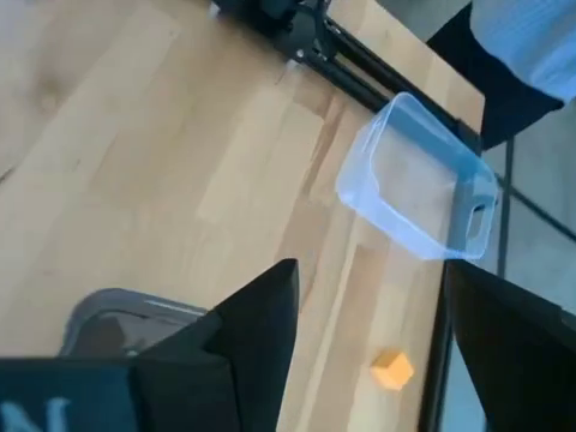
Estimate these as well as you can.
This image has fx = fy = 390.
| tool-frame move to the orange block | right by 5.7 cm, down by 26.0 cm, forward by 25.2 cm |
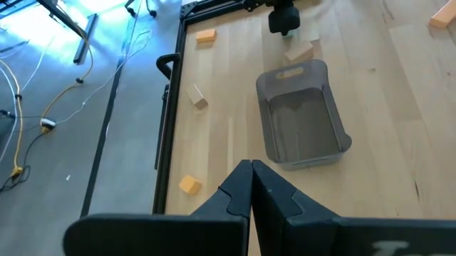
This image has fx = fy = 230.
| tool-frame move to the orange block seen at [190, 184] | left by 9.6 cm, down by 22.3 cm, forward by 32.9 cm |
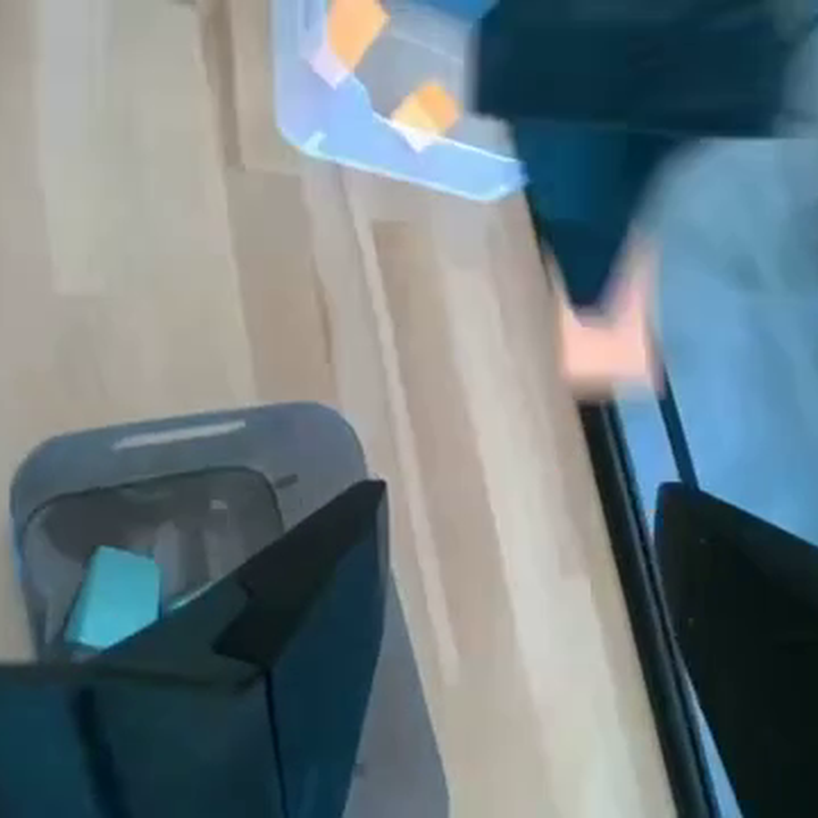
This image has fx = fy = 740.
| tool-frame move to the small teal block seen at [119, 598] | left by 14.9 cm, down by 13.1 cm, forward by 16.6 cm |
